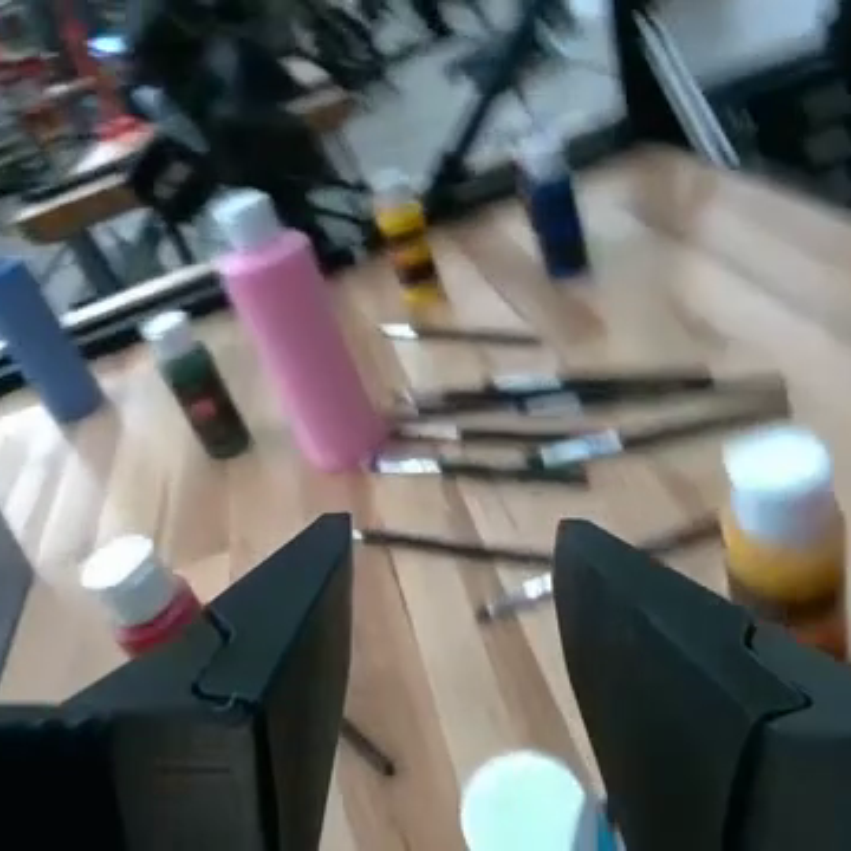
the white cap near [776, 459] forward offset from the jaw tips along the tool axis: 0.103 metres
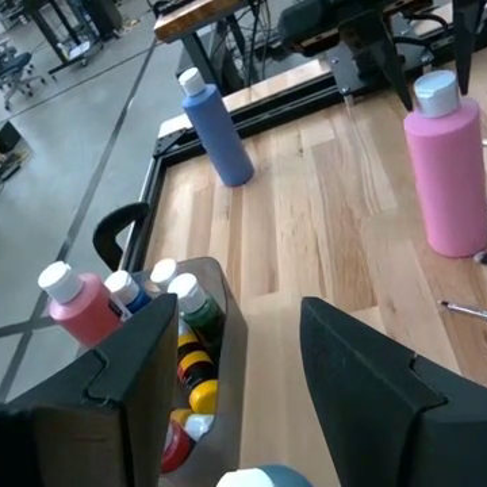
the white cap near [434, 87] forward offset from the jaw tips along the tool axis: 0.224 metres
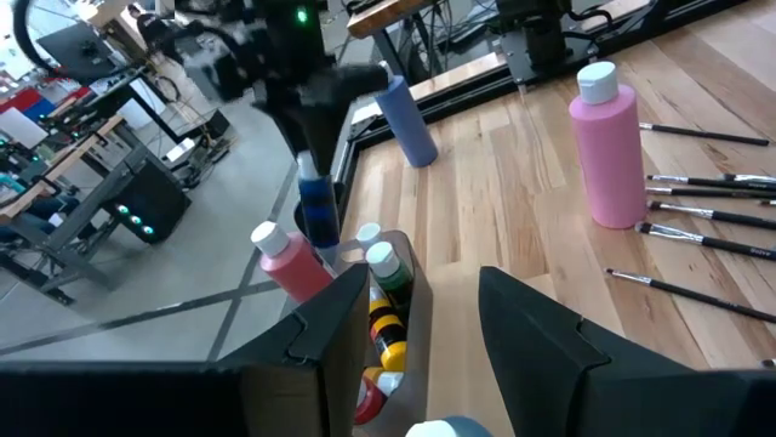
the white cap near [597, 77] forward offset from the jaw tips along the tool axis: 0.225 metres
